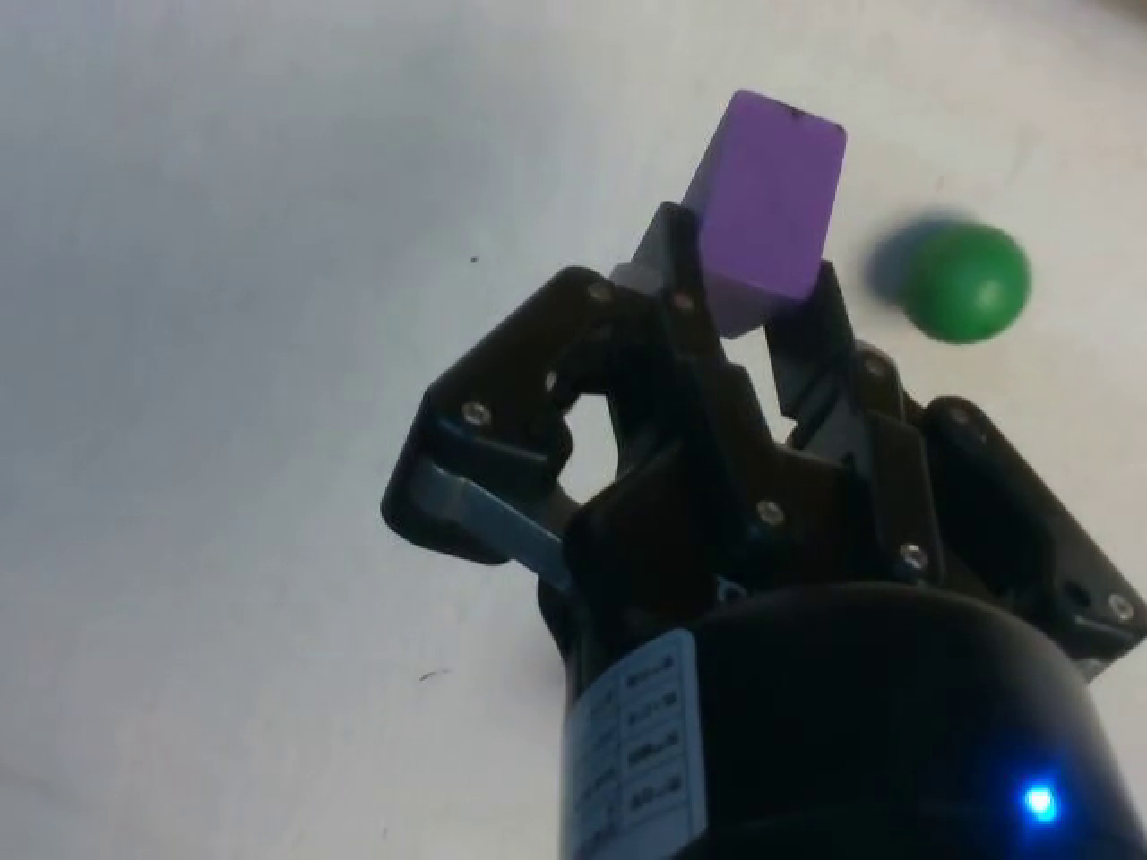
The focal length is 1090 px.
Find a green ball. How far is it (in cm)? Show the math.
Position in the image: (970, 276)
Endpoints: (966, 224), (966, 343)
Size in the image = 343 − 224 = 119 px
Physical size ≈ 4.2 cm
Distance = focal length × physical size ÷ size in the image = 1090 × 4.2 ÷ 119 = 38.5 cm
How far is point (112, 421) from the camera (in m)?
0.425
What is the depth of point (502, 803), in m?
0.575
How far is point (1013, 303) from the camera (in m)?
0.388
